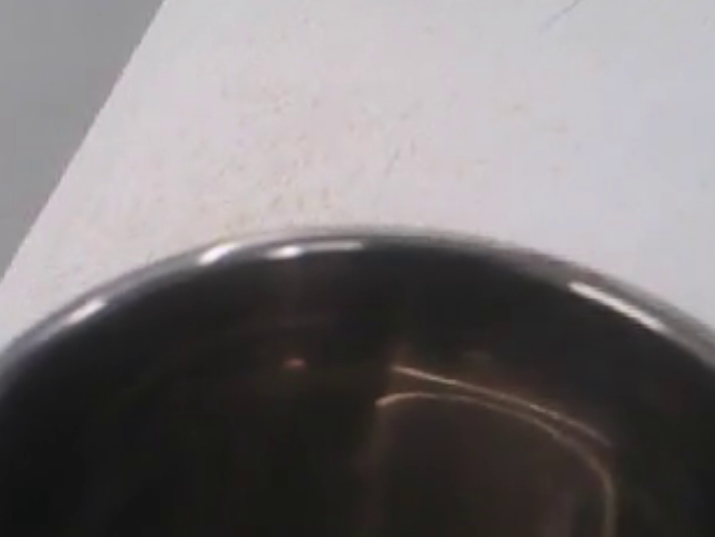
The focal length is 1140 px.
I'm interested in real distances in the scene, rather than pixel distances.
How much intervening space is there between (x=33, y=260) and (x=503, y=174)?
25.8 centimetres

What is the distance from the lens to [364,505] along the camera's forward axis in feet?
0.381

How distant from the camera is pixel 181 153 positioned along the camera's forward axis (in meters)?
0.539

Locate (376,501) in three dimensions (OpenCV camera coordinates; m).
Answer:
(0.002, 0.024, 0.116)

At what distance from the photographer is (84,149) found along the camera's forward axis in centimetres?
58.8

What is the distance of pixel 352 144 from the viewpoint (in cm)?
47.6

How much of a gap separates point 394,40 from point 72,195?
18.8cm

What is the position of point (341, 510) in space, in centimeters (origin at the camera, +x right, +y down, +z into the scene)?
(-0.2, 2.5, 11.7)

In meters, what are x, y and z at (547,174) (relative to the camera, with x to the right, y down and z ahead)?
(0.068, -0.034, 0.413)

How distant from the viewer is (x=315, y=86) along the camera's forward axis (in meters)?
0.508

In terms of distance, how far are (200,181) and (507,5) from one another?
158mm

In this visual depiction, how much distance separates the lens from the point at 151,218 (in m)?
0.527

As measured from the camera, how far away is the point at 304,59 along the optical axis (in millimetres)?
524

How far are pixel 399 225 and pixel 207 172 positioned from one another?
12.1cm

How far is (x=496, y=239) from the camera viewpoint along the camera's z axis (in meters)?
0.410

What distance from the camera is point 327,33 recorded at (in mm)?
524
